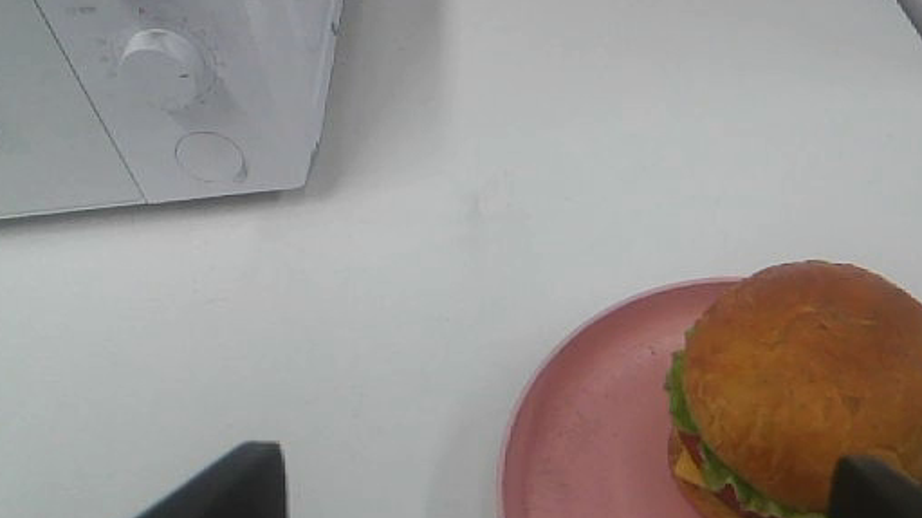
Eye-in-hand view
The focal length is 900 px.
To drag the round white button at (161, 65) away from the burger, should I pull it rightward in the picture? no
Quick one, camera's view: which side of the burger is farther from the gripper, left or right? right
To open up the sideways distance to the round white button at (161, 65), should the arm shift right or left as seen by the wrist camera? right
Scanning this photo from bottom to top, which of the burger or the round white button at (161, 65) do you reach last? the round white button
